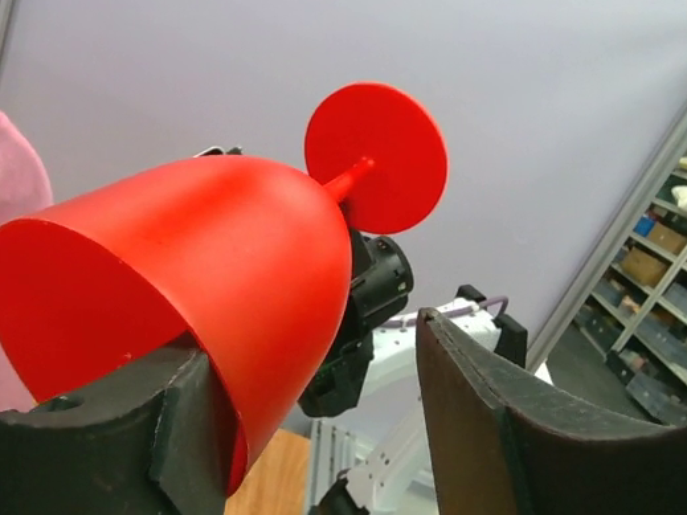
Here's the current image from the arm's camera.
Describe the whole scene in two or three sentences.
A red goblet-shaped cup with a stem and a round base lies tilted on its side by the dark fingers of a gripper. Behind it are parts of a white and black robot arm and a plain pale wall or panel. A pink object is partly visible at the left edge.
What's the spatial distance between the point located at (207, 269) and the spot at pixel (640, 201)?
It comes to 35.1 inches.
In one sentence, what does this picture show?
It shows a close view of a red stemmed cup at a robot gripper's dark fingers, with white and black robotic equipment behind it.
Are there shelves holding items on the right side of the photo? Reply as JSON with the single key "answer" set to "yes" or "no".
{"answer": "yes"}
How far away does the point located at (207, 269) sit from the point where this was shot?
It's 4.7 inches away.
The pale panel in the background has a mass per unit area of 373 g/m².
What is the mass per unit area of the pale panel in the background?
373 g/m²
